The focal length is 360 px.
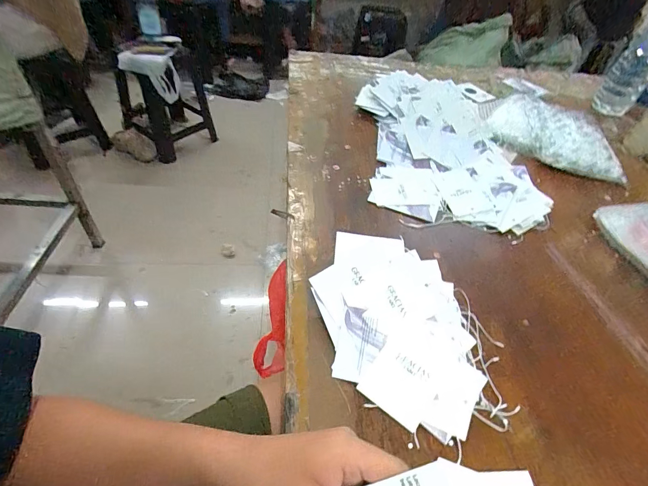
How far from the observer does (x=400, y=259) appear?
1.288ft

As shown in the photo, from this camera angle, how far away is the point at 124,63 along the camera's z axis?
55.00 inches

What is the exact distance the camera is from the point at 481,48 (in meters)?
2.065

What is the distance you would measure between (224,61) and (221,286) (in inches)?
60.82

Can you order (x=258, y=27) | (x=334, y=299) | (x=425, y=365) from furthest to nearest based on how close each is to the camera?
(x=258, y=27)
(x=334, y=299)
(x=425, y=365)

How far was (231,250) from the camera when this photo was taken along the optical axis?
135.2 centimetres

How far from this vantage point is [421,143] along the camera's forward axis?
0.611m

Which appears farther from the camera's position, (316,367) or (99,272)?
(99,272)

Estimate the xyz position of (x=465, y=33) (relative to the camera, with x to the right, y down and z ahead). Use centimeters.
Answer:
(79.9, -117.9, 200.6)

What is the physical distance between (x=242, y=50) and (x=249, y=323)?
1.680m

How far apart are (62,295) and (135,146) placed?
76.8 centimetres

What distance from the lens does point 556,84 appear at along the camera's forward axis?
942 mm

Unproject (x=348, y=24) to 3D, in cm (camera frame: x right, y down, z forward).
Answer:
(17.0, -153.9, 250.8)

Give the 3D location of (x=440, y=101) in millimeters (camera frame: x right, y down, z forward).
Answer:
(222, -269, 676)

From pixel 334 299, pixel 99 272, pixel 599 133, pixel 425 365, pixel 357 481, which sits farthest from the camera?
pixel 99 272

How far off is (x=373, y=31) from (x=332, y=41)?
0.295 metres

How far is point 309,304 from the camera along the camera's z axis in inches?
15.20

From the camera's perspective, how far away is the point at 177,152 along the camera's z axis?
1815mm

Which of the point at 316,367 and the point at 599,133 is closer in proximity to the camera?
the point at 316,367

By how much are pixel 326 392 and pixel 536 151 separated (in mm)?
585

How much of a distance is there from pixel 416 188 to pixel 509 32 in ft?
6.807

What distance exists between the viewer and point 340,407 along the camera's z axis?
0.321m

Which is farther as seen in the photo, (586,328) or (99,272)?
(99,272)
